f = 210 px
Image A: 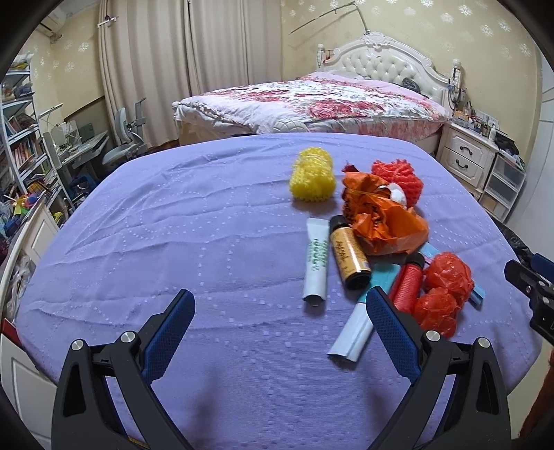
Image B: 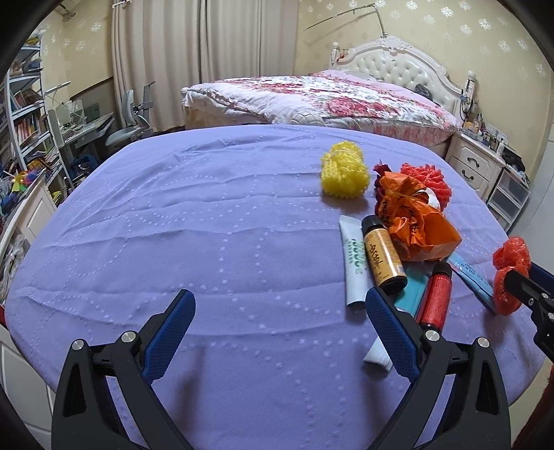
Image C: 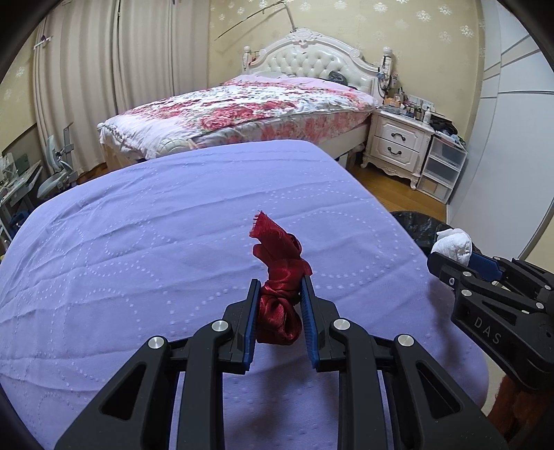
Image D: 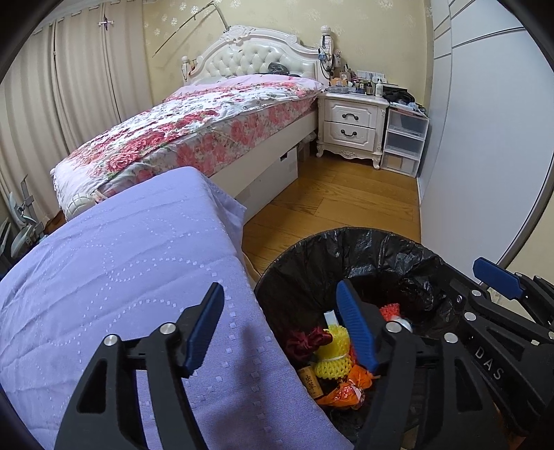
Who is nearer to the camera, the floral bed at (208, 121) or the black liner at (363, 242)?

black liner

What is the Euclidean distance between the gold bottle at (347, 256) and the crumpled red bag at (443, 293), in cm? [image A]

8.2

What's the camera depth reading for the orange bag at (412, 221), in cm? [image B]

15.3

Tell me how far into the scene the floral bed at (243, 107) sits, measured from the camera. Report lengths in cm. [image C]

68.2

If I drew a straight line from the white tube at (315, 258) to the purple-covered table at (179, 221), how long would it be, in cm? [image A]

16.4

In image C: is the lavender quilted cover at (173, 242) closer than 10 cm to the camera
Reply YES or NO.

NO

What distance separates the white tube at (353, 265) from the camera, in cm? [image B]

14.9

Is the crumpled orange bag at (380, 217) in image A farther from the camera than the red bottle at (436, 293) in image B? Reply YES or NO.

YES

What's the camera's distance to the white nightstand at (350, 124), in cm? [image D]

137.5

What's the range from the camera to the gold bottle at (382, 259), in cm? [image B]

14.6

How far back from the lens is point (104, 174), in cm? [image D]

40.6

